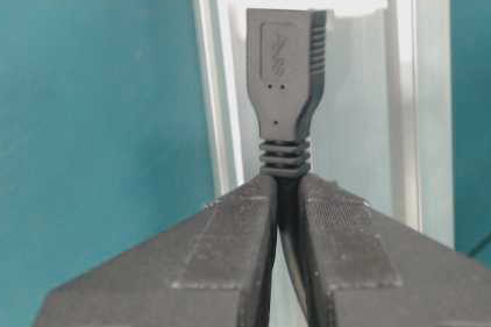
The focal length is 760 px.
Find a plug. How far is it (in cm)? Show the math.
Position in the image: (284, 38)
Edges: (286, 9), (286, 177)
Apparent size = 177 - 9 = 168 px
Real size ≈ 3.0 cm
Distance = focal length * real size / apparent size = 760 * 3.0 / 168 = 13.6 cm
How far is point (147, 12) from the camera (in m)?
0.194
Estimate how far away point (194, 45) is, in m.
0.201
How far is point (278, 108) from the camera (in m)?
0.138
